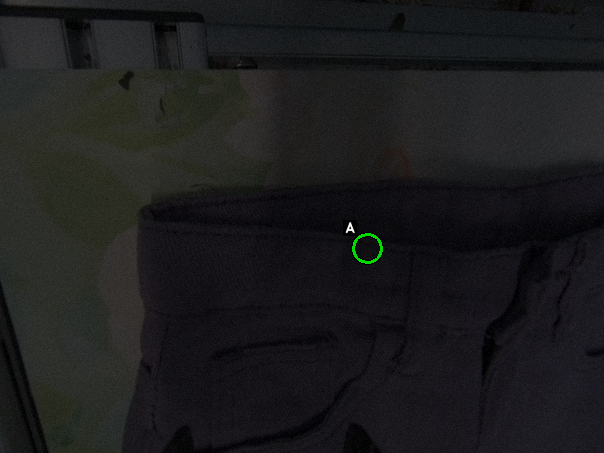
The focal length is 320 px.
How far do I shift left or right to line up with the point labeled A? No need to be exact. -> Right by 40 millimeters
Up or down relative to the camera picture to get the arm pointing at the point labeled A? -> Up
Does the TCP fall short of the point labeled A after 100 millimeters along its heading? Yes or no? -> No
